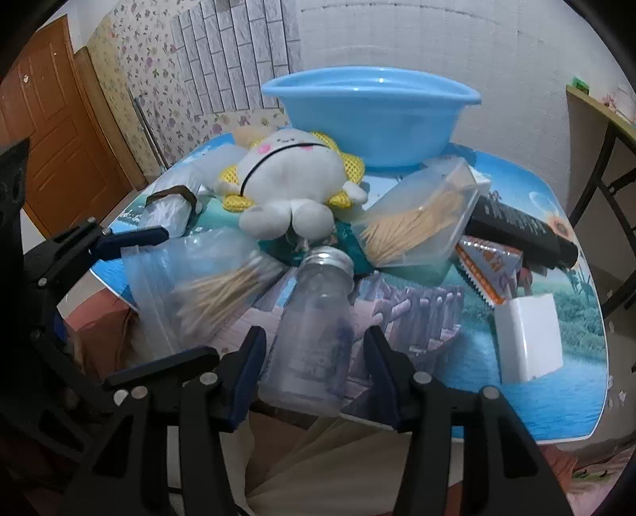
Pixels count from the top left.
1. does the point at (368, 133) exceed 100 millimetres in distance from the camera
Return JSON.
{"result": true}
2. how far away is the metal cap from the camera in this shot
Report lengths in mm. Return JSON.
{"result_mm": 136}
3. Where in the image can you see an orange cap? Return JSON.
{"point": null}
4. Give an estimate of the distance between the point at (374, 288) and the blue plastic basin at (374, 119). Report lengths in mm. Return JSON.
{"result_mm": 142}
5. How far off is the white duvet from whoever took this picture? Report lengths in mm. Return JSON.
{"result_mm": null}
